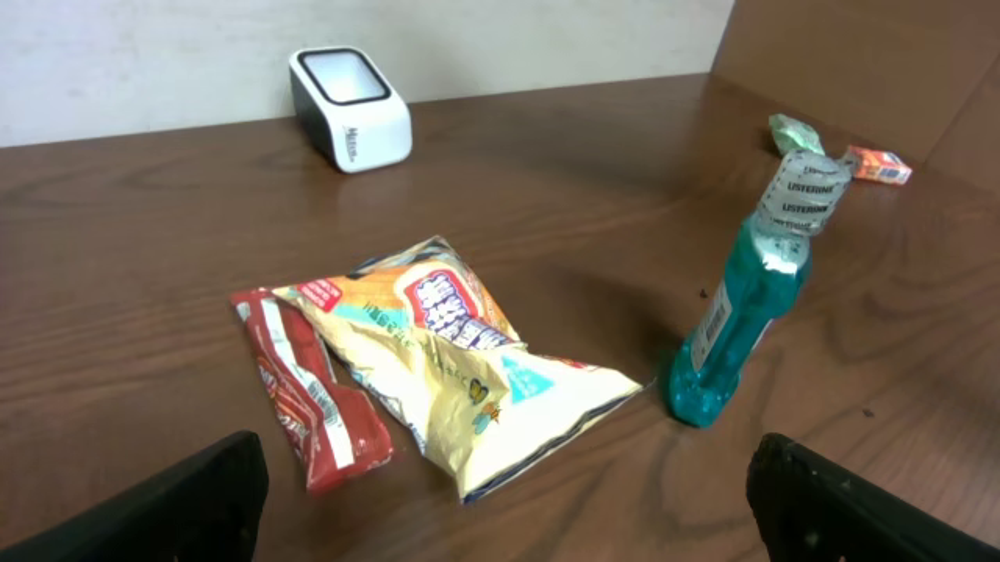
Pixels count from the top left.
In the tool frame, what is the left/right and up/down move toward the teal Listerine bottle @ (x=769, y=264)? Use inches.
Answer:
To line the gripper up with the teal Listerine bottle @ (x=769, y=264) in its own frame, it should move 5.2 inches to the right and 1.2 inches down.
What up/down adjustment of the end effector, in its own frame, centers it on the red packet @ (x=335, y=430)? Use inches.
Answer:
The gripper's vertical error to the red packet @ (x=335, y=430), expressed in its own frame, is 4.3 inches down.
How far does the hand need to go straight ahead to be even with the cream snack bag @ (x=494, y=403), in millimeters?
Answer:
Approximately 123 millimeters.
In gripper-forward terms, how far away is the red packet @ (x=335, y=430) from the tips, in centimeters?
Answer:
It's 12.6 centimeters.
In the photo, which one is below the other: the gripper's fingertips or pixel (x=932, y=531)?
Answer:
Pixel (x=932, y=531) appears below the gripper's fingertips in the photo.
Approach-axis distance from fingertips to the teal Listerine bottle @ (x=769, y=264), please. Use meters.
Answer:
0.160 meters.
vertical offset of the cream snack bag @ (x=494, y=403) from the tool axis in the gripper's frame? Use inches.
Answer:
For the arm to point straight at the cream snack bag @ (x=494, y=403), its up/down shift in the tool frame is 3.4 inches down.
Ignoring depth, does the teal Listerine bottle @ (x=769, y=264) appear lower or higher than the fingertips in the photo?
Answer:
The teal Listerine bottle @ (x=769, y=264) is higher in the photo.
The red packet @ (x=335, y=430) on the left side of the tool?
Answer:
yep
